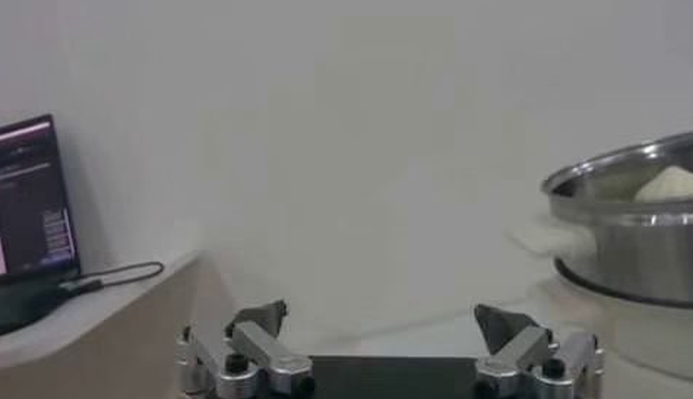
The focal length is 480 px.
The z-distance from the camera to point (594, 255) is 0.335 m.
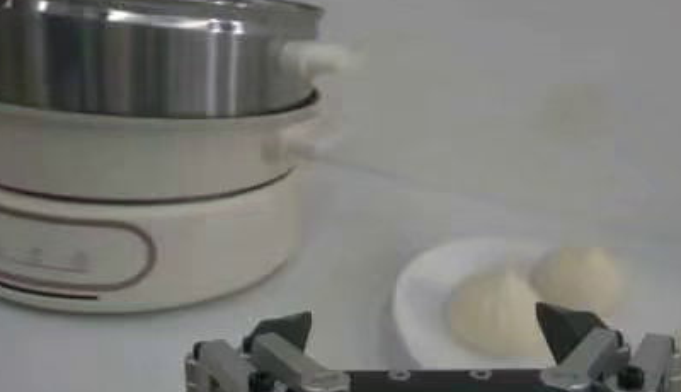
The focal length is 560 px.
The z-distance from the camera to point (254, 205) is 0.410 m.
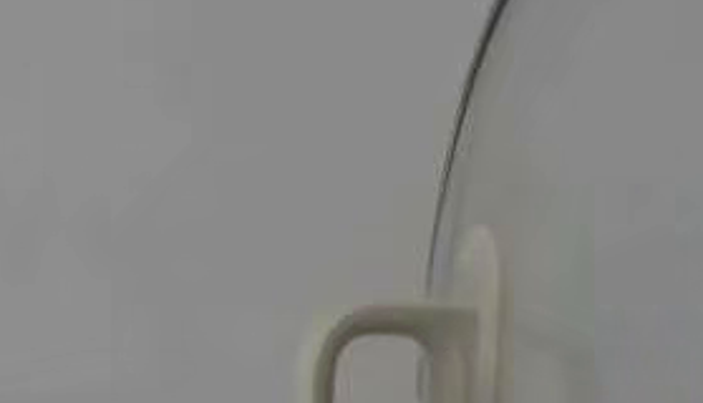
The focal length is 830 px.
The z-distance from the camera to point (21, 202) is 0.563 m.
